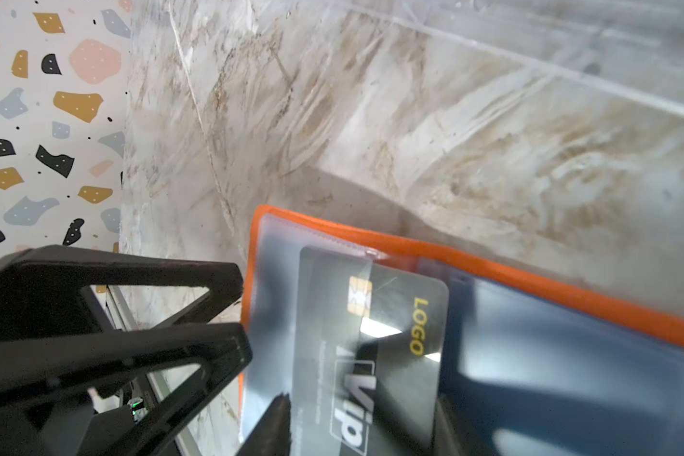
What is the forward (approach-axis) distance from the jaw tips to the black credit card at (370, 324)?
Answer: Roughly 12mm.
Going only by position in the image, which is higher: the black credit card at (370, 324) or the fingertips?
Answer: The black credit card at (370, 324).
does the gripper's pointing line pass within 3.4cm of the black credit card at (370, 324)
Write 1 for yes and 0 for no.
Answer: 1
